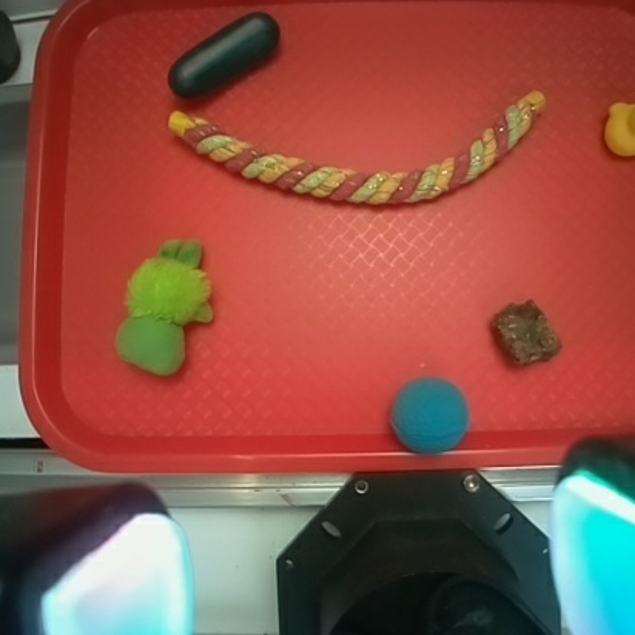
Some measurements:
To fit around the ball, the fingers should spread 4.1 cm.
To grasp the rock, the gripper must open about 3.2 cm.
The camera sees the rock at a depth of 28.5 cm.
